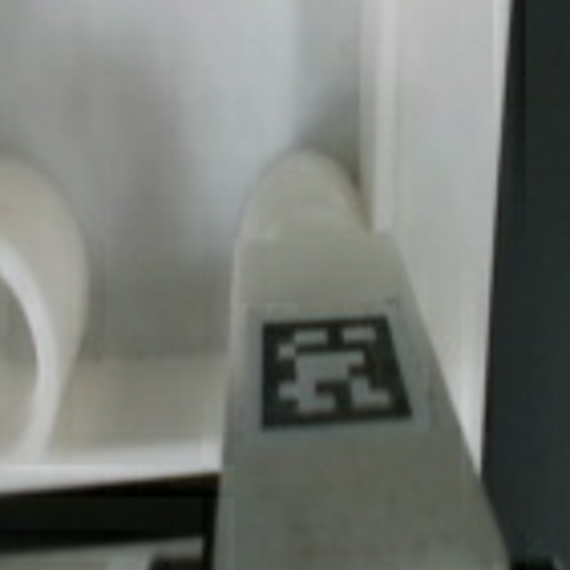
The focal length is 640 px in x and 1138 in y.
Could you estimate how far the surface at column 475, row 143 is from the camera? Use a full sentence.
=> The surface at column 475, row 143 lies at roughly 12.3 centimeters from the camera.
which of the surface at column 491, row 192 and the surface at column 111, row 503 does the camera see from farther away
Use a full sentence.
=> Depth comparison of the surface at column 491, row 192 and the surface at column 111, row 503: the farther is the surface at column 111, row 503.
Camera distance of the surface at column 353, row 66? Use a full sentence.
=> The image puts the surface at column 353, row 66 at a depth of 14.7 centimeters.
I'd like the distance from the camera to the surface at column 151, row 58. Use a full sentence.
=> The estimated depth of the surface at column 151, row 58 from the camera is 14.5 centimeters.
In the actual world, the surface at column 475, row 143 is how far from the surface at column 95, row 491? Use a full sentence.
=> The vector from the surface at column 475, row 143 to the surface at column 95, row 491 has a length of 10.9 centimeters.
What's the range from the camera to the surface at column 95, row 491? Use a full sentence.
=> The scene depth at the surface at column 95, row 491 is 17.0 centimeters.
